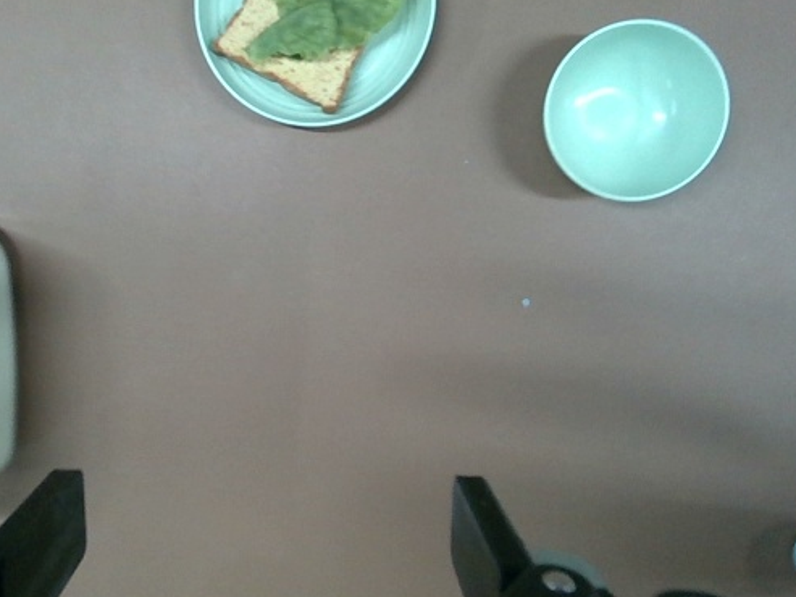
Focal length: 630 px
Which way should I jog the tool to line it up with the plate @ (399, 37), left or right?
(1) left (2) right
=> 2
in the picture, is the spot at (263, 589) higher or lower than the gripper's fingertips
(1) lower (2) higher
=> 1
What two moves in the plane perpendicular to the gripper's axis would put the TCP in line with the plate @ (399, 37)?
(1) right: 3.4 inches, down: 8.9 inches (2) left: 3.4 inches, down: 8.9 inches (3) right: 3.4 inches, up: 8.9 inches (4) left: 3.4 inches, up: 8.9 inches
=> 3
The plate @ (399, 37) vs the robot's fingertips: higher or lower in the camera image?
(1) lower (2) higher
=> 2
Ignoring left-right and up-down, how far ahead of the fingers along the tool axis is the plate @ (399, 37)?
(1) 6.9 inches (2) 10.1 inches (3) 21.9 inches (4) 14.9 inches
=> 4
